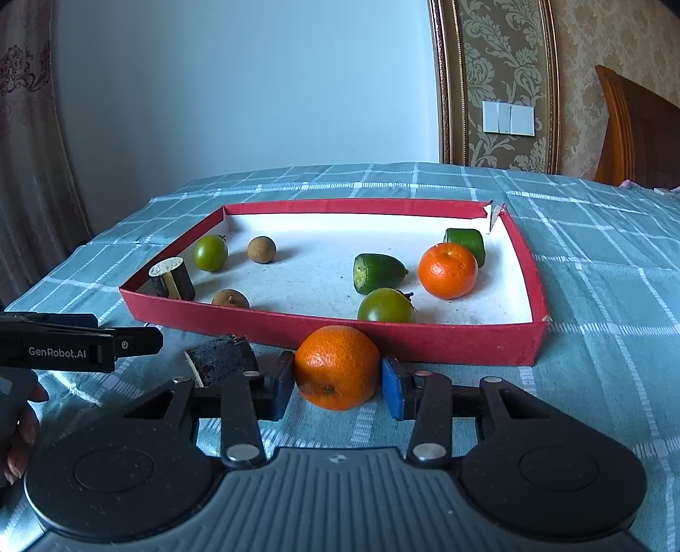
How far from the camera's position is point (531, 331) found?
0.146 metres

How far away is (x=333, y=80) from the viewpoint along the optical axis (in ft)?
2.393

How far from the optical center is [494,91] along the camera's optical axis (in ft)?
2.174

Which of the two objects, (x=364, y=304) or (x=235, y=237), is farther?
(x=235, y=237)

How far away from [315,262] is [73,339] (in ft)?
0.685

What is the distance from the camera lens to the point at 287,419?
154 mm

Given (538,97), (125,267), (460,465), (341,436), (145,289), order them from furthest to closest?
(538,97) > (125,267) > (145,289) > (341,436) > (460,465)

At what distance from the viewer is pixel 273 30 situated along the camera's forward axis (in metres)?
0.646

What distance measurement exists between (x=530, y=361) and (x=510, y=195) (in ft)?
1.124

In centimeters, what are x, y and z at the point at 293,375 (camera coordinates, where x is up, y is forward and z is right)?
(-4.0, 13.4, -1.9)

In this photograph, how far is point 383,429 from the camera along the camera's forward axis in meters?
0.144

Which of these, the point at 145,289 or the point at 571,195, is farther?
the point at 571,195

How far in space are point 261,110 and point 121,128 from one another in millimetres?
485

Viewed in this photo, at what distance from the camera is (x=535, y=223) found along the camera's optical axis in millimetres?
329

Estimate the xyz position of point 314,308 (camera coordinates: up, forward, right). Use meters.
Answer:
(-0.018, 0.232, -0.017)

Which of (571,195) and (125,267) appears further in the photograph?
(571,195)

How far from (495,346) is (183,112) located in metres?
0.968

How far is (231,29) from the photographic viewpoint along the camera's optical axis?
636mm

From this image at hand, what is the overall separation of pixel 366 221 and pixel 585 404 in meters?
0.263

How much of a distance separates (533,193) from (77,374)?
60.0cm

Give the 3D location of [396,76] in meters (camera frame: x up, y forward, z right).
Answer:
(0.560, 0.719, 0.159)

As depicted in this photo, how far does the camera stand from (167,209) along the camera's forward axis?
535 millimetres

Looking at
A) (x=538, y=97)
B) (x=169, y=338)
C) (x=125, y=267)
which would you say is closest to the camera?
(x=169, y=338)
